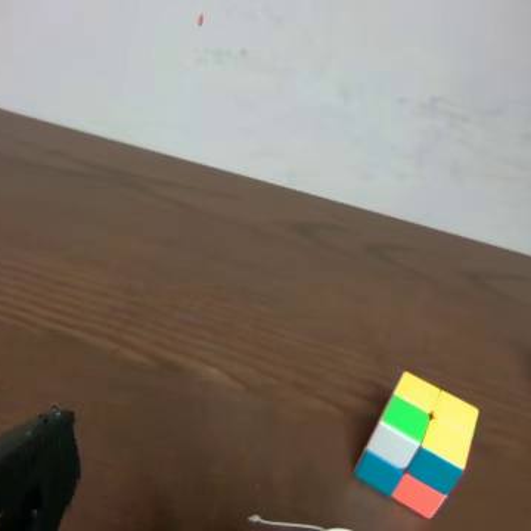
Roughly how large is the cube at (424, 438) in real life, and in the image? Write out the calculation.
Physical span ~ 6.7 cm
Edges: (394, 497), (447, 394)
Span in the image = sqrt((447 - 394)**2 + (497 - 394)**2) = 116 px
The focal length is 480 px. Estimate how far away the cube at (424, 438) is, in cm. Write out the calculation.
Depth = focal length * physical span / span in the image = 480 * 6.7 / 116 = 27.7 cm
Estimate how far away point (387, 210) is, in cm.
61.9
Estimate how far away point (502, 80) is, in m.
0.524
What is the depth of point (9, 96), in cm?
61.9
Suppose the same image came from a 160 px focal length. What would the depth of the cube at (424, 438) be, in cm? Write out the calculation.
Depth = focal length * physical span / span in the image = 160 * 6.7 / 116 = 9.2 cm
